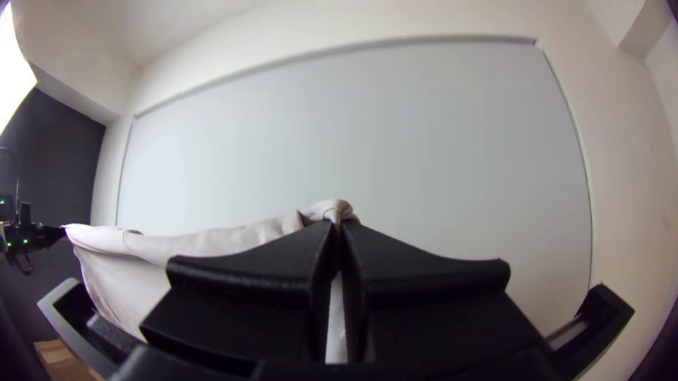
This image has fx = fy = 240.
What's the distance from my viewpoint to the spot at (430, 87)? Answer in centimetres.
The estimated depth of the spot at (430, 87) from the camera is 54.6 cm.

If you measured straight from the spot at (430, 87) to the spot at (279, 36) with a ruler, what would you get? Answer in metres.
The vector from the spot at (430, 87) to the spot at (279, 36) has a length of 0.532 m.

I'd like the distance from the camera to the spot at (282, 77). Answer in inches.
The spot at (282, 77) appears at a camera distance of 26.7 in.

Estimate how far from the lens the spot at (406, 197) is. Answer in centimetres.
The camera sees the spot at (406, 197) at a depth of 49.7 cm.

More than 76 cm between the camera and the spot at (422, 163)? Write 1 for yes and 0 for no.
0

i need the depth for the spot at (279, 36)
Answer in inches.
The estimated depth of the spot at (279, 36) from the camera is 29.2 in.

